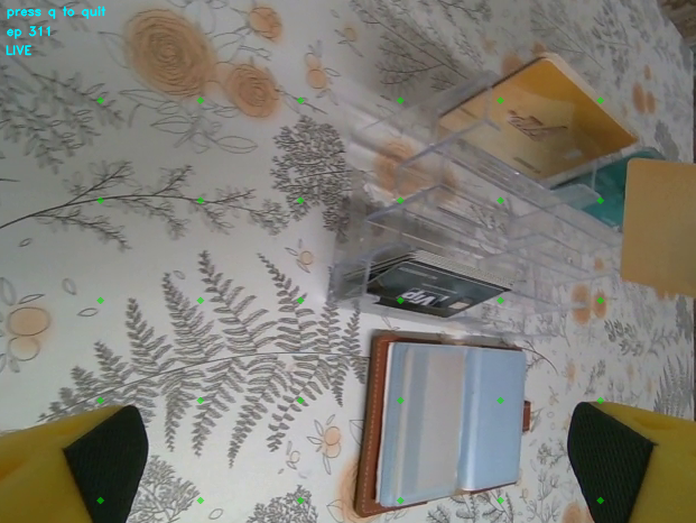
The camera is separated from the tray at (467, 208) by 32.3 cm.
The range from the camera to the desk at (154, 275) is 19.0 cm.
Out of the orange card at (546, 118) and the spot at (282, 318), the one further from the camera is the spot at (282, 318).
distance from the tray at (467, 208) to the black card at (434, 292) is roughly 10.3 cm
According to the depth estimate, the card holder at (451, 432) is 28.4 cm from the camera.
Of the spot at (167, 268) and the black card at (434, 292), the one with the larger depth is the black card at (434, 292).
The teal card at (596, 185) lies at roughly 25.5 cm from the camera.
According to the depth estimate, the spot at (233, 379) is 20.9 cm from the camera.
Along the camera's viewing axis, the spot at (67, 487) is 7.1 cm out.
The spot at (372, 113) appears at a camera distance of 27.2 cm.
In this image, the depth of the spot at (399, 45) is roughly 28.9 cm.
